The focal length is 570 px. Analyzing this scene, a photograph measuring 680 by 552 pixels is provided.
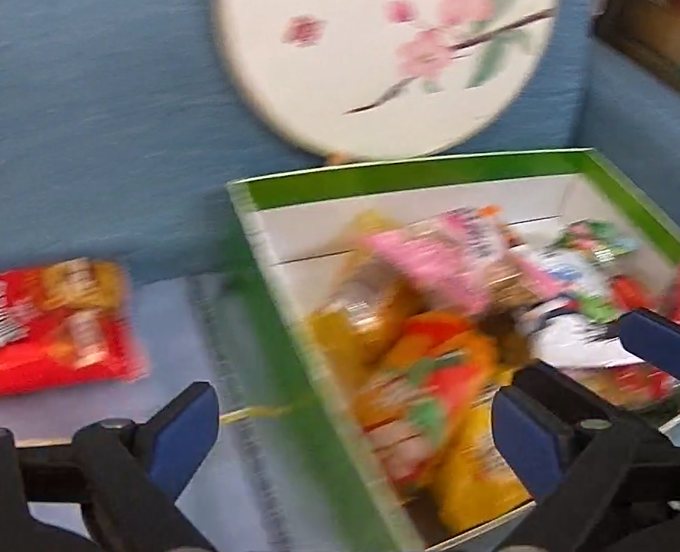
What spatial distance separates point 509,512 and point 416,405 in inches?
2.29

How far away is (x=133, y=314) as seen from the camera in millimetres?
302

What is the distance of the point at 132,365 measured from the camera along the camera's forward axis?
0.252 meters

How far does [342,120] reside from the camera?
312mm

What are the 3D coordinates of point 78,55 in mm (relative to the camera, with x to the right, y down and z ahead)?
(-131, -109, 246)

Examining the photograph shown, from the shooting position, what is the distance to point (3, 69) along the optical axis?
232mm

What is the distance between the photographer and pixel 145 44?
0.848ft

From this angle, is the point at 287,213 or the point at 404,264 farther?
the point at 287,213

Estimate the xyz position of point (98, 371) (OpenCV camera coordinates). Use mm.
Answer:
(-115, 46, 250)

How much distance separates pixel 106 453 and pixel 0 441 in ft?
0.066

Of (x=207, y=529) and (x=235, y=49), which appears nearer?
(x=207, y=529)

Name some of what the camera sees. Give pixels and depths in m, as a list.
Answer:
- green-rimmed box [264, 266]: 0.255 m

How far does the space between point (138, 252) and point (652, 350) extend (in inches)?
10.60

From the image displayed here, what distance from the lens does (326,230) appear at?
344 millimetres

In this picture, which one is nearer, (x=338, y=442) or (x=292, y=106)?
(x=338, y=442)

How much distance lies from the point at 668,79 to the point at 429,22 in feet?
0.992

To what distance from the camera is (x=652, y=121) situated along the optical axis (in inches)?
13.96

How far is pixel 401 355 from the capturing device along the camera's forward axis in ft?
0.851
